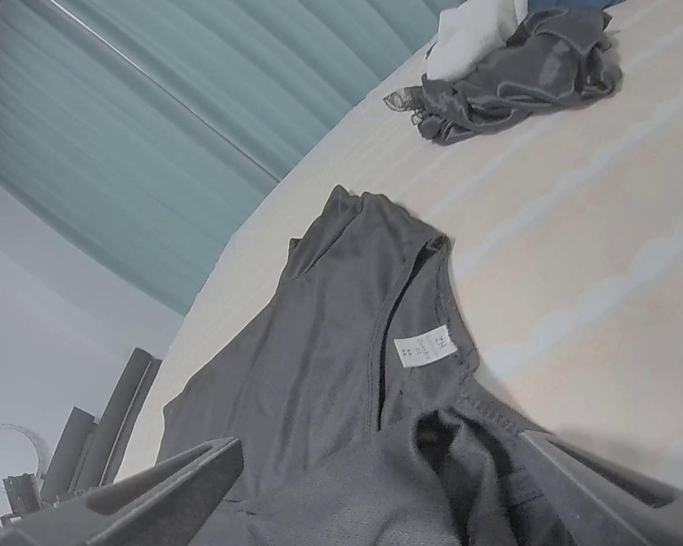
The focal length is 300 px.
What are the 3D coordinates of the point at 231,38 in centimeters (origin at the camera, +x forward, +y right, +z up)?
(123.8, -55.6, 114.2)

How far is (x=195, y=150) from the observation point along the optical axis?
64.33 inches

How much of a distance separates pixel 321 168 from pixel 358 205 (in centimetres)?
49.4

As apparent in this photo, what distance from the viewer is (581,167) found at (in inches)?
5.94

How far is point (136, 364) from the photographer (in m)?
2.101

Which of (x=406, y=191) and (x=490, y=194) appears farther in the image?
(x=406, y=191)

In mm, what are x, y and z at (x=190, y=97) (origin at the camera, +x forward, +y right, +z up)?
(1429, -825, 945)

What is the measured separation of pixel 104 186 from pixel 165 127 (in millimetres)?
702

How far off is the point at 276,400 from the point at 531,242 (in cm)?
24.4

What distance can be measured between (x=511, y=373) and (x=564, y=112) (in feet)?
0.705

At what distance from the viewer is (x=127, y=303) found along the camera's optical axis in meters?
2.289

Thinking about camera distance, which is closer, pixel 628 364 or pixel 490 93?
pixel 628 364

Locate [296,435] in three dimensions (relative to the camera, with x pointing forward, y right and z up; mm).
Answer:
(213, -37, -124)

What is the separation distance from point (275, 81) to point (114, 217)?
1.519 m

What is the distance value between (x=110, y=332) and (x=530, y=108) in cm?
284.0

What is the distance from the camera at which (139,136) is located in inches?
61.30

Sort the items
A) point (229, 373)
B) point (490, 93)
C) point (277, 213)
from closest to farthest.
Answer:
point (490, 93)
point (229, 373)
point (277, 213)

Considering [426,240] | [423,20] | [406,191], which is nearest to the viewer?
[426,240]

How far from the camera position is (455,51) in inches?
11.11

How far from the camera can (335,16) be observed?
3.837ft

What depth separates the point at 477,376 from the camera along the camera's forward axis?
0.136 meters

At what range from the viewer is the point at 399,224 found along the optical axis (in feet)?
0.831

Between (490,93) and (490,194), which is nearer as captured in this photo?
(490,194)
